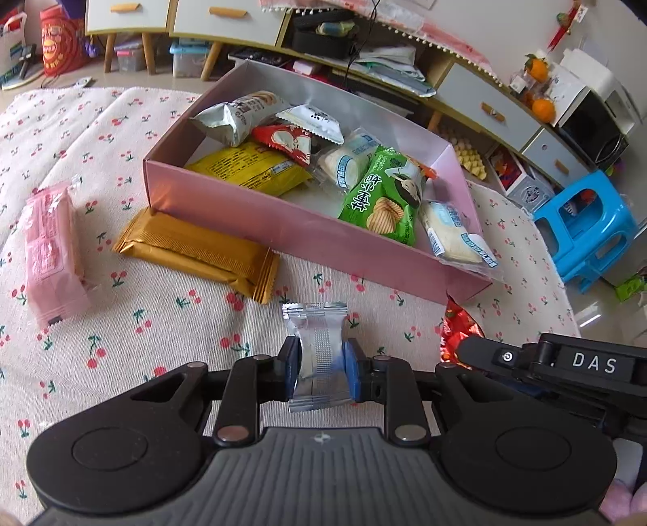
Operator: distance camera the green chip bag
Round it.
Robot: around 20 centimetres
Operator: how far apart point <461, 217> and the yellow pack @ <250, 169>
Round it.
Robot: around 16 centimetres
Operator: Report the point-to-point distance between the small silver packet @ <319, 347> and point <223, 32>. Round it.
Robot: around 99 centimetres
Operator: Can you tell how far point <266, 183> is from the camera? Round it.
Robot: around 19 centimetres
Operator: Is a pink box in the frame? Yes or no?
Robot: yes
